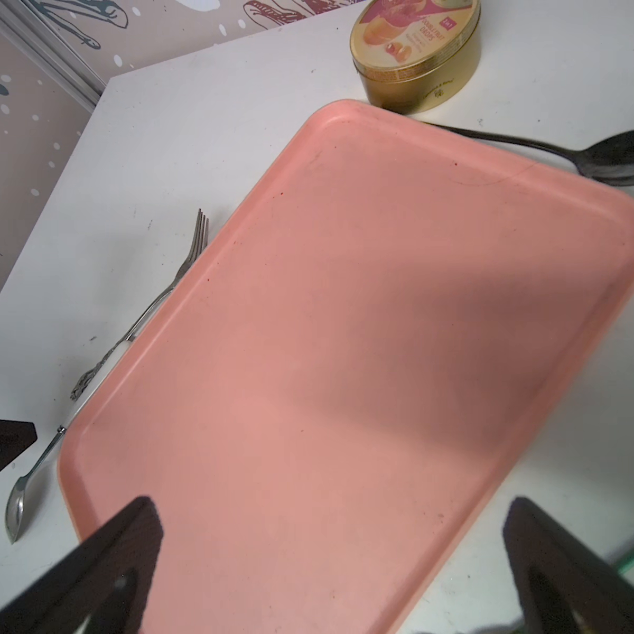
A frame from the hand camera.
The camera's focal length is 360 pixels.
1. Nudging the jar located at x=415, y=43 so it sits nearer the image's vertical centre line means moving it which way, left or right?
a: right
b: left
b
2. Which way should the gripper move sideways to bump into the jar, left or right, from the camera's view?
a: right
b: left
a
